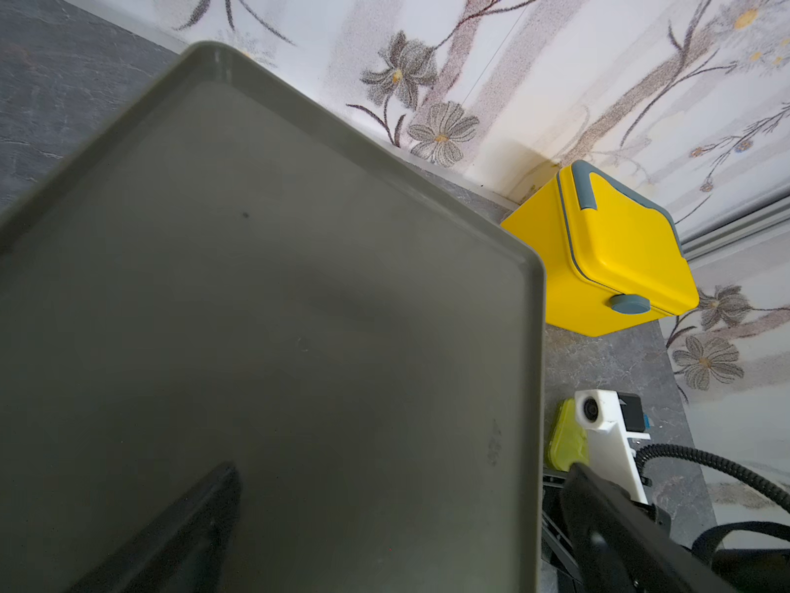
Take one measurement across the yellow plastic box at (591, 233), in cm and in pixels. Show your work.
Actual span ≈ 23.7 cm
Edge pixels: (562, 169), (634, 325)
Apparent span = √((634 - 562)² + (325 - 169)²) = 172 px
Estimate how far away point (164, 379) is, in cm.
10.0
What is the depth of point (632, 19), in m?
0.389
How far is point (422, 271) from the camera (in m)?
0.160
